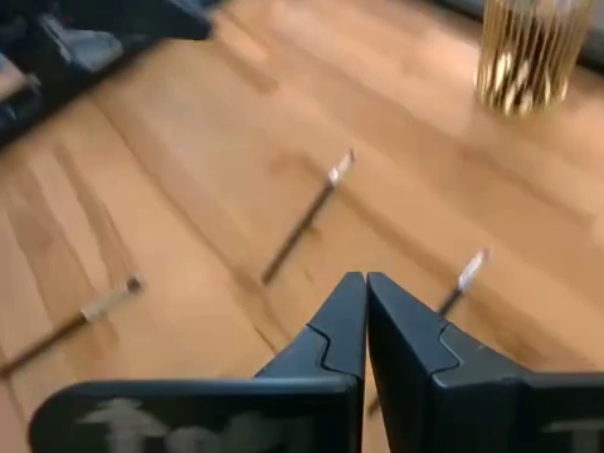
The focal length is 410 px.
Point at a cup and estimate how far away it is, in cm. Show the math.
Pixel: (534, 57)
Edges: (480, 57), (576, 57)
Size in pixels = 576 − 480 = 96 px
Physical size ≈ 7.4 cm
Distance from the camera = focal length × physical size / size in pixels = 410 × 7.4 / 96 = 31.6 cm
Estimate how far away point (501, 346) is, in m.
0.269
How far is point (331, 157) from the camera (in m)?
0.374
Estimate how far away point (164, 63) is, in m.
0.501
